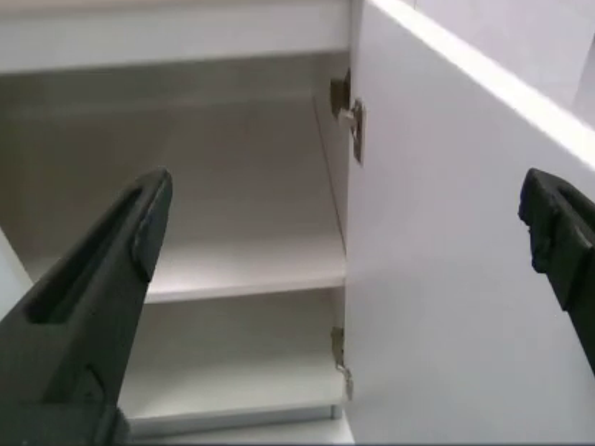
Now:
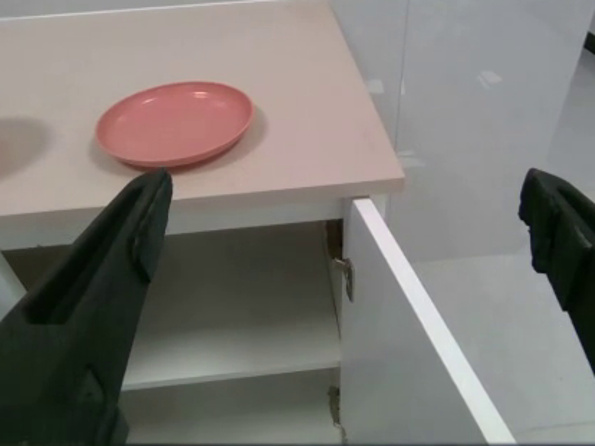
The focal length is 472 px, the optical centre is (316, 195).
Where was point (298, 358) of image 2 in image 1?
[295, 275]
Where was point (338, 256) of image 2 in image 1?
[344, 106]
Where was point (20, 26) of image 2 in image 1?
out of view
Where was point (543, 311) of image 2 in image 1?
hidden
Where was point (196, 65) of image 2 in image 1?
out of view
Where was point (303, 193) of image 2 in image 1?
out of view
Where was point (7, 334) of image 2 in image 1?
on the gripper
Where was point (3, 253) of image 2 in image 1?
out of view
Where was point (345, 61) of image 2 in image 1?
out of view
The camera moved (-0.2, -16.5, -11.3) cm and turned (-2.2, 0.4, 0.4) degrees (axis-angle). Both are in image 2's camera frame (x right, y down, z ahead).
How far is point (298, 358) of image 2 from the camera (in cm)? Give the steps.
Same point in image 1: (295, 275)
Lens distortion: small
Corrected for the turn = (295, 275) rotated by (2.2, -0.4, -0.4) degrees = (292, 257)
Parallax in y = 257 − 358 = -101 px
Pixels from centre = 257 − 195 = 62 px
Depth = (focal length × move down − pixels from centre × move ahead) ÷ parallax = (472 × (-16.5) − 62 × (-11.3)) ÷ (-101) = (-7788 − (-700.6)) ÷ (-101) = -7087.4 ÷ (-101) = 70.2 cm
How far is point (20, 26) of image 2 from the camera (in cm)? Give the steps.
Same point in image 1: out of view, so can't triangulate
Depth ≈ 82.0 cm
